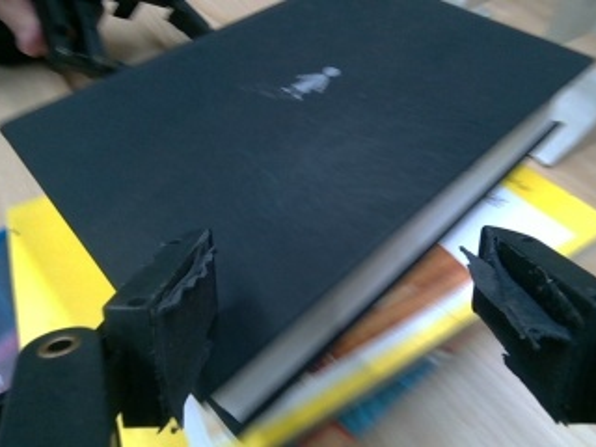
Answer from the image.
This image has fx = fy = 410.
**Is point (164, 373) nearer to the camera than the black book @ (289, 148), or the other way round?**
Point (164, 373)

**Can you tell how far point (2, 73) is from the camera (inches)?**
Approx. 14 inches

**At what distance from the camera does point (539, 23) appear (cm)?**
Approx. 40 centimetres

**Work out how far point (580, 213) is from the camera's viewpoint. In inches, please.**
Approx. 6 inches

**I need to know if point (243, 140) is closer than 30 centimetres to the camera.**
Yes

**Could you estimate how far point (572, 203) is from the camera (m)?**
Approx. 0.17 metres

